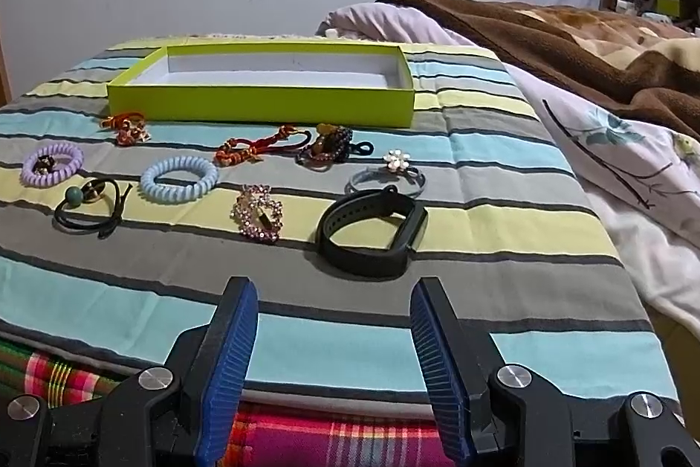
Q1. Facing the same way as the lens, would the shallow lime-green cardboard tray near [162, 101] be off to your left or right?
A1. Left

Q2. Suppose the arm on whichever side of the frame is closer handles the shallow lime-green cardboard tray near [162, 101]. Is that the right-side arm?
A2. No

